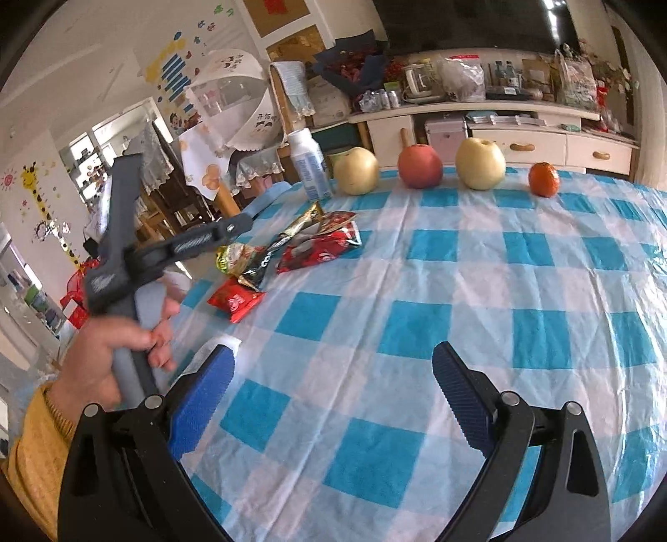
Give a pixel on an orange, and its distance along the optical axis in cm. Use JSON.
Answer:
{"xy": [543, 178], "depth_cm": 25.3}

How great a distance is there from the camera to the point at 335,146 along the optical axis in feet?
4.775

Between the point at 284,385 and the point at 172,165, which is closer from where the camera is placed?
the point at 284,385

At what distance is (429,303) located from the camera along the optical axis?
221 mm

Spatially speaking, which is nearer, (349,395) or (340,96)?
(349,395)

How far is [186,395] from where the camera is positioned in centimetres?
7.1

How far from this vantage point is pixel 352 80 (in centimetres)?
108.4

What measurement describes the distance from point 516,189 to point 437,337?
0.283 meters

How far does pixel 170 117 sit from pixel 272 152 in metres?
1.773

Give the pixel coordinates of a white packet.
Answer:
(227, 341)

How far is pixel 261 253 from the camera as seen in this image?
32.4 cm

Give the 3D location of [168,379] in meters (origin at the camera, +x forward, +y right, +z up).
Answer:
(0.246, -0.205, -0.126)

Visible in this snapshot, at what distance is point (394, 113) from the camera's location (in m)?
1.099

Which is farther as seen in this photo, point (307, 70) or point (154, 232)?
point (154, 232)

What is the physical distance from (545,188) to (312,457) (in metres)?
0.416

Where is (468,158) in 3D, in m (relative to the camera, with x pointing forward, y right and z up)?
(0.303, 0.189, 0.168)

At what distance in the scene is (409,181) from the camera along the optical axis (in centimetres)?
37.5

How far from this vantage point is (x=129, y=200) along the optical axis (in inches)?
5.48

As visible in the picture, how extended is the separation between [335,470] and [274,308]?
0.611 ft
